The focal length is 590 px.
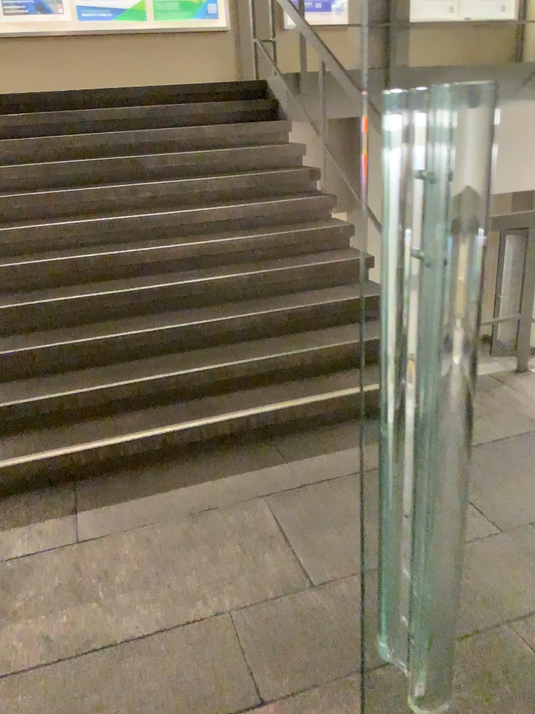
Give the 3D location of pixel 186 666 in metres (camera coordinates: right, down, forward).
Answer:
(-0.24, 0.94, 1.76)

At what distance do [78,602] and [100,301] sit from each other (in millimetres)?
1816

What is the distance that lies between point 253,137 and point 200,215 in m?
1.17

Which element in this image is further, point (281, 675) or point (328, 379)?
point (328, 379)

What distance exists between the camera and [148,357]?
3.21 meters

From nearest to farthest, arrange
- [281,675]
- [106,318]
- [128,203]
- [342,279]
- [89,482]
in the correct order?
[281,675] < [89,482] < [106,318] < [342,279] < [128,203]

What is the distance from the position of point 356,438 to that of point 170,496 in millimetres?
954

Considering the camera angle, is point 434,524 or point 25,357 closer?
point 434,524

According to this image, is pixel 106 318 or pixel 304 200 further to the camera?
pixel 304 200

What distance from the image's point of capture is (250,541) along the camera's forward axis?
7.49ft

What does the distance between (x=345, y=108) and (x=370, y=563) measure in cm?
336

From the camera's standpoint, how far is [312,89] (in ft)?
14.4

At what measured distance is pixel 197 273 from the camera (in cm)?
364

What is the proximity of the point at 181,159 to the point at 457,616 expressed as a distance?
3.63 meters

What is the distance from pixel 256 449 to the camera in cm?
288

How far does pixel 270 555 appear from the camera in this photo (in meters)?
2.20

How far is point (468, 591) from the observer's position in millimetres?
1986

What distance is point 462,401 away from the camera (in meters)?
0.96

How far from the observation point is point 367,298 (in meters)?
3.59

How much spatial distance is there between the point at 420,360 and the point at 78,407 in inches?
92.5

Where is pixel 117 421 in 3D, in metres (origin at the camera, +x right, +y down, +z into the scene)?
(-0.73, 0.35, 2.91)

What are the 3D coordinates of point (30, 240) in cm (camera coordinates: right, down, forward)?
(-145, -67, 365)

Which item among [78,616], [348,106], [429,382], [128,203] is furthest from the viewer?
[348,106]
